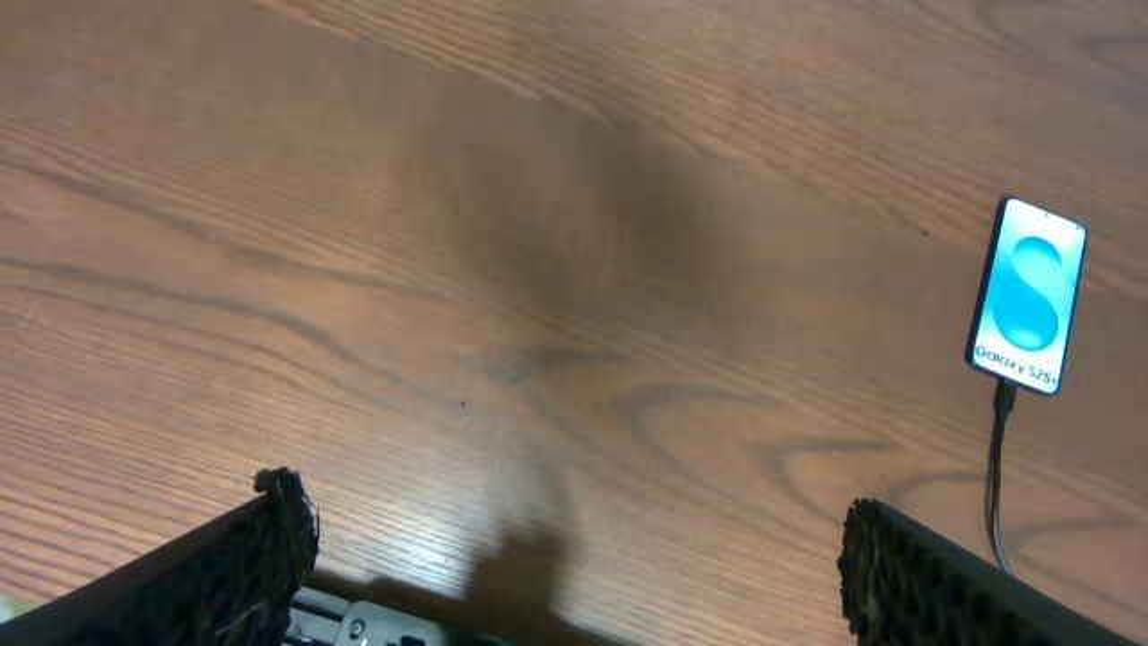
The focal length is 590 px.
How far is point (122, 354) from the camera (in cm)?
40.1
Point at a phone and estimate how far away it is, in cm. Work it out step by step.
Position in the image: (1034, 262)
Endpoints: (981, 286), (1074, 305)
Size in pixels = √((1074 − 981)² + (305 − 286)²) = 95 px
Actual size ≈ 7.9 cm
Depth = focal length × actual size / size in pixels = 590 × 7.9 / 95 = 49.1 cm
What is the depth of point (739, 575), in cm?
40.7
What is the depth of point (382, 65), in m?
0.468
